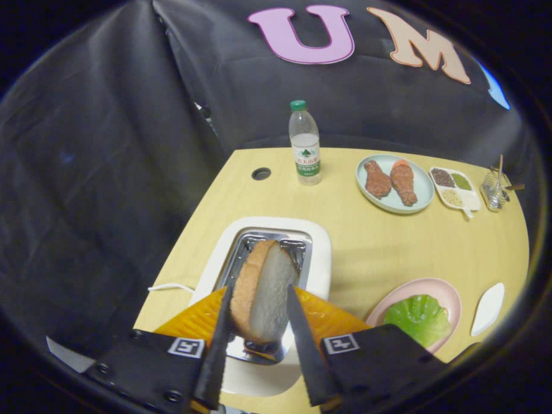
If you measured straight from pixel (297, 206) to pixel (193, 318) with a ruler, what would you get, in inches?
14.9 in or so.
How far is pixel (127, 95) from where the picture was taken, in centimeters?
Around 37.3 cm.
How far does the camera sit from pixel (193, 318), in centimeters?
Estimated at 8.5 cm.
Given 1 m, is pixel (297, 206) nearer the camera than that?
yes
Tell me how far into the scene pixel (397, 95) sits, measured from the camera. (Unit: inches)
The camera is 17.3 in from pixel (397, 95).
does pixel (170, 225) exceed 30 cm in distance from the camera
yes
